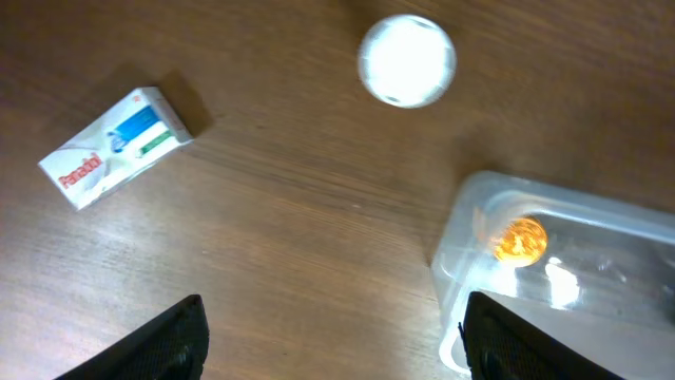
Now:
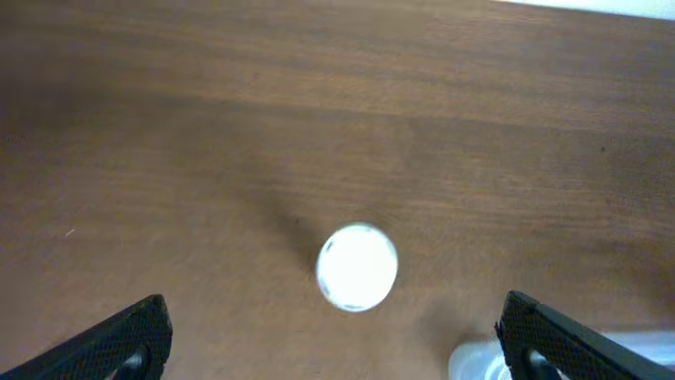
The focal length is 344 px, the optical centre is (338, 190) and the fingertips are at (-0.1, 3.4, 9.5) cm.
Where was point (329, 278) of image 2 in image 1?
[375, 65]
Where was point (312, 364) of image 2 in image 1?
[344, 145]
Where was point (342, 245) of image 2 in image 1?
[396, 36]
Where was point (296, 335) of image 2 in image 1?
[335, 116]
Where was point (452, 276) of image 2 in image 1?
[509, 106]
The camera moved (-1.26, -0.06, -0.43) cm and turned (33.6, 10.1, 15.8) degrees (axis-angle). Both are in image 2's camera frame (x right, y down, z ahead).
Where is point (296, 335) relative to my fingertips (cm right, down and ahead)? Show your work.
Same point in image 1: (335, 116)
Lens distortion: small
Without the rotation = (335, 116) rotated by (-33.6, -10.1, -15.8) degrees = (279, 337)
Shift in x = 279 - 296 = -17 px
Pixels from centre = 279 - 338 = -59 px
Depth = (focal length * move right - pixels from centre * move ahead) / shift = (344 * (-1.26) - (-59) * (-0.43)) / (-17) = (-433.44 - 25.37) / (-17) = -458.81 / (-17) = 27.0 cm
Right of the camera = (x - centre x) * depth / focal length = (296 - 338) * 27.0 / 344 = -3.3 cm
Down from the camera = (y - centre y) * depth / focal length = (335 - 190) * 27.0 / 344 = 11.4 cm
From the fingertips = (right, down, depth) - fingertips = (-3.3, 11.4, 27.0) - (-0.1, 3.4, 9.5) = (-3.2, 8.0, 17.5) cm
Between the fingers? no
